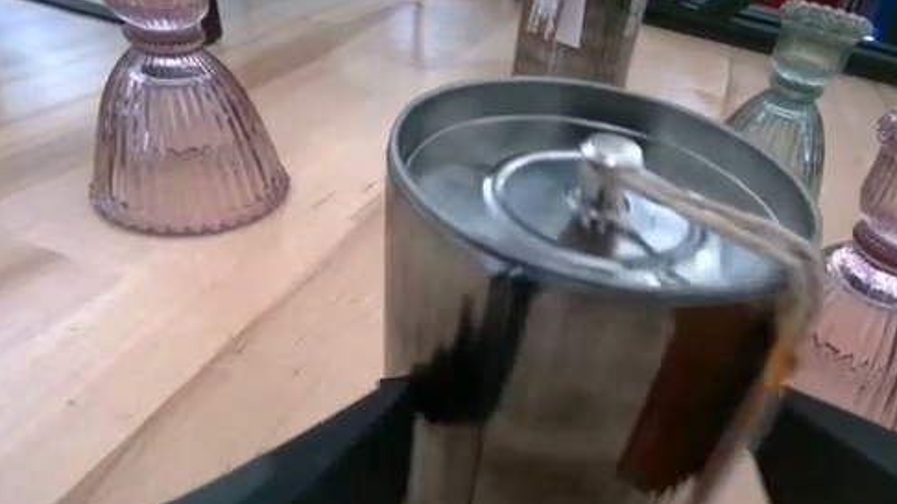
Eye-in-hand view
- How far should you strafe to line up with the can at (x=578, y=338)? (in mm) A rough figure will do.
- Roughly 4 mm to the left for the can at (x=578, y=338).
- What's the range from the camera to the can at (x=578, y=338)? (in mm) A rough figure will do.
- It's roughly 85 mm from the lens.
